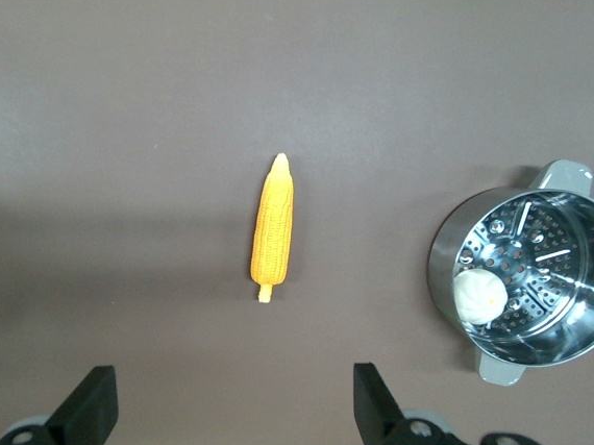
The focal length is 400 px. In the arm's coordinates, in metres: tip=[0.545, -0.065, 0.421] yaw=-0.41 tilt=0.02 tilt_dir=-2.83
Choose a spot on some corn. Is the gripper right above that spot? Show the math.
Corn: at (273, 223)
Going straight down, the gripper lands at: (257, 229)
Error right in the image ≈ 0.022 m
Error up in the image ≈ 0.010 m
Image right, in the arm's axes = (cos(yaw), sin(yaw)) = (cos(-0.41), sin(-0.41)) = (0.917, -0.399)
Image up, in the arm's axes = (-sin(yaw), cos(yaw)) = (0.399, 0.917)
Move = error right × image right + error up × image up = 0.022 × (0.917, -0.399) + 0.010 × (0.399, 0.917) = (0.024, 0.000) m
Goal = tip + move = (0.545, -0.065) + (0.024, 0.000) = (0.569, -0.065) m
Distance to move = √(0.024² + 0.000²) = 0.024 m
Lined up (within 0.02 m)? 0.024 ≥ 0.02, so no
